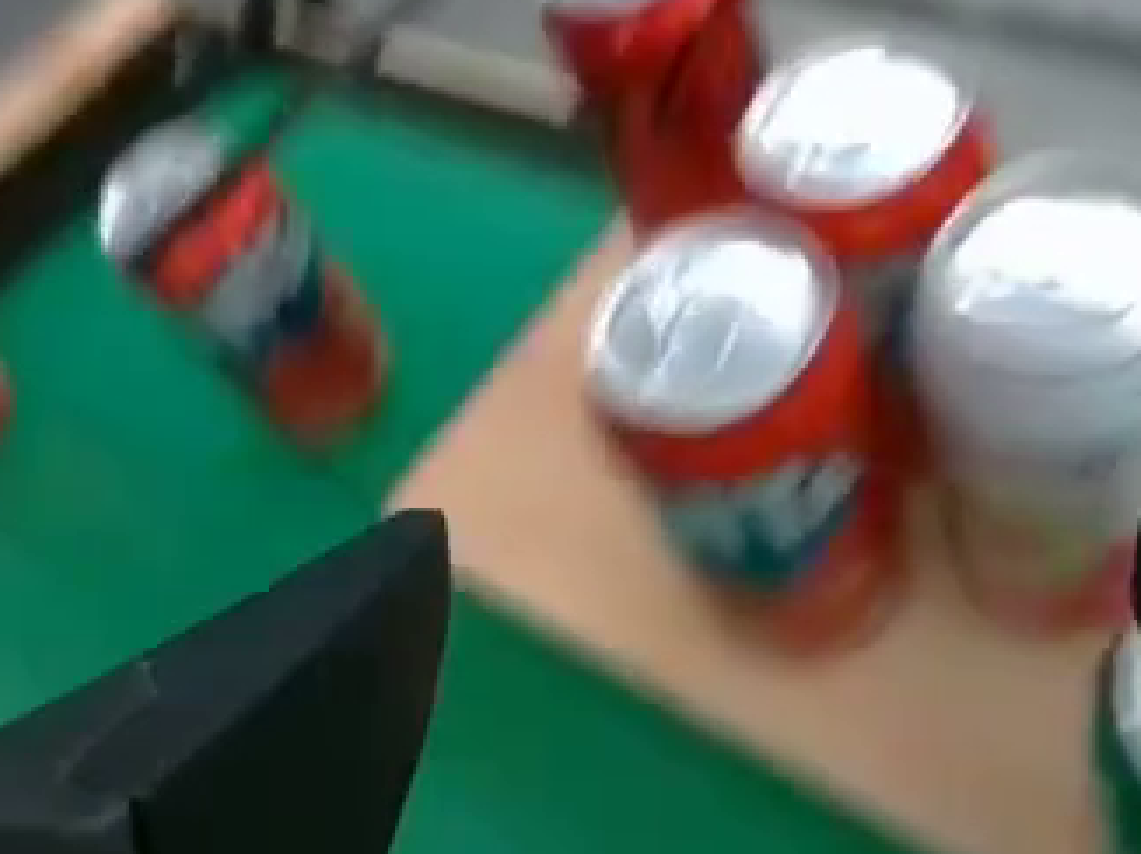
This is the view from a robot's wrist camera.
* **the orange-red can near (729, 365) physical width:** 0.054 m.
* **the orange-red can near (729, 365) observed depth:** 0.236 m.
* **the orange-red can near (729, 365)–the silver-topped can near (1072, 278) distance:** 0.072 m.
